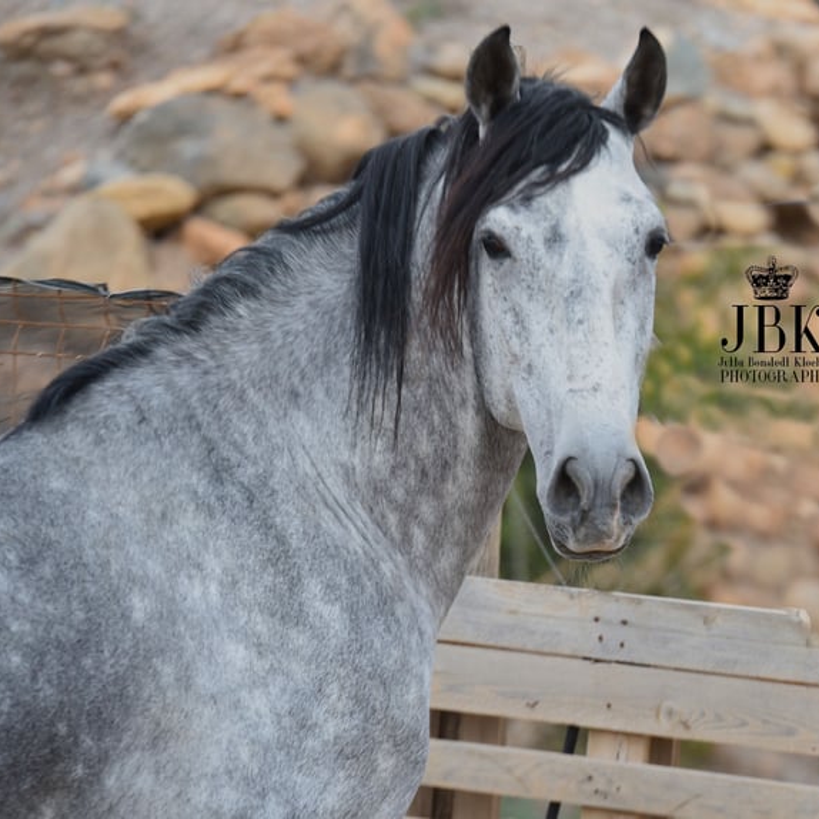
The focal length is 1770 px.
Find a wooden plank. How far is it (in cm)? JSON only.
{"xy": [655, 701], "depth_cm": 296.6}
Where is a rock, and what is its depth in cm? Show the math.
Location: (211, 79)
Opposite edges: (107, 107), (294, 59)
Span in the image = √((294 − 107)² + (107 − 59)²) = 193 px
Real span ≈ 45.2 cm
Depth = focal length × real span / span in the image = 1770 × 45.2 / 193 = 414.5 cm
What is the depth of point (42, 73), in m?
4.214
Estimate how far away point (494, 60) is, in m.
2.002
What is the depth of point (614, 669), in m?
2.980
